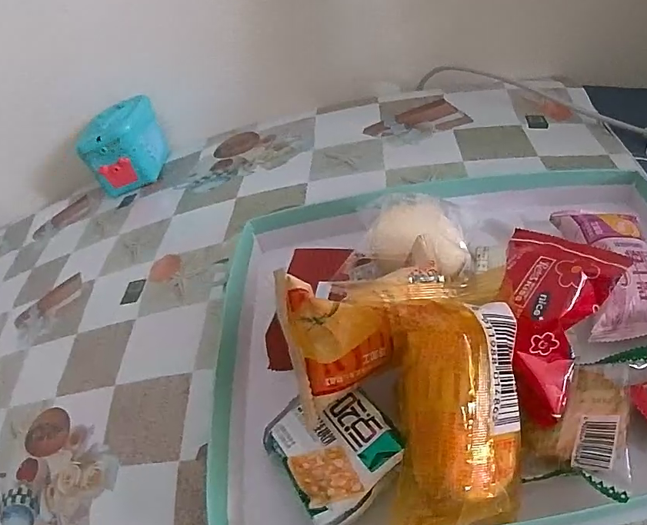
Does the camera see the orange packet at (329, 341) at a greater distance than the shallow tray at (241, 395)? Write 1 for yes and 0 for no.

0

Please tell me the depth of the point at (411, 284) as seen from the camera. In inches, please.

8.0 inches, roughly.

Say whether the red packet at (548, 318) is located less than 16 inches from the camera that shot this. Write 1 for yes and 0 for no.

1

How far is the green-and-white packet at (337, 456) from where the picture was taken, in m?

Somewhere near 0.194 meters.

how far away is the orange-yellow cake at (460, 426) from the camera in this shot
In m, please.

That's 0.154 meters.

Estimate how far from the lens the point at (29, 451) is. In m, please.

Somewhere near 0.289 meters.

